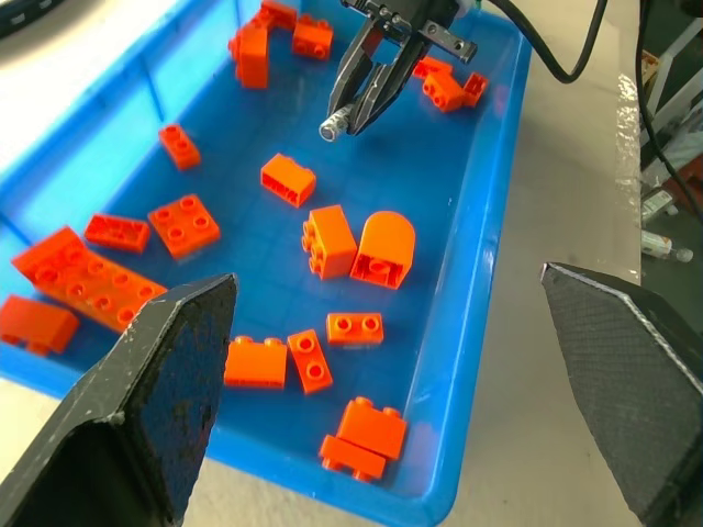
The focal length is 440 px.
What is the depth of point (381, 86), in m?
0.274
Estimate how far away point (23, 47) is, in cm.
30.5
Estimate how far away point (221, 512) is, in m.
0.195
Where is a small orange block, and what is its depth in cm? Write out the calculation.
Location: (315, 378)
Endpoints: (300, 332), (319, 388)
Size in pixels = sqrt((319 - 300)^2 + (388 - 332)^2) = 59 px
Physical size: about 2.9 cm
Depth = focal length * physical size / size in pixels = 440 * 2.9 / 59 = 21.6 cm
